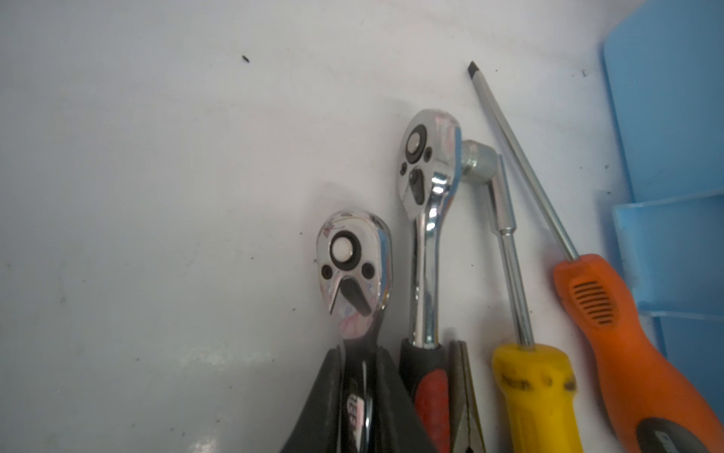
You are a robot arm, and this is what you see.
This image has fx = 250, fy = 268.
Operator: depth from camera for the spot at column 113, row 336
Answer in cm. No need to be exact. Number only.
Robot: 9
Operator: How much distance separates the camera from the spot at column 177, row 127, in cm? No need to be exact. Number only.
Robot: 10
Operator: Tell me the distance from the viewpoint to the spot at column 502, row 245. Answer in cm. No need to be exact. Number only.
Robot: 11
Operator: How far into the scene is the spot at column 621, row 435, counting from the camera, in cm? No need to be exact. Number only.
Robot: 11
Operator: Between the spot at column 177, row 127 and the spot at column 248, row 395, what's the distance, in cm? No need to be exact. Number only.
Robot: 10
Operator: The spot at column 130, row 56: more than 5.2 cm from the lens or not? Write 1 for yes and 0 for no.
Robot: 1
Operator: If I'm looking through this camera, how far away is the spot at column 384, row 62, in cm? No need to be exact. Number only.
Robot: 12
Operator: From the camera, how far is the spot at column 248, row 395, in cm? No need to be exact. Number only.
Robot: 9
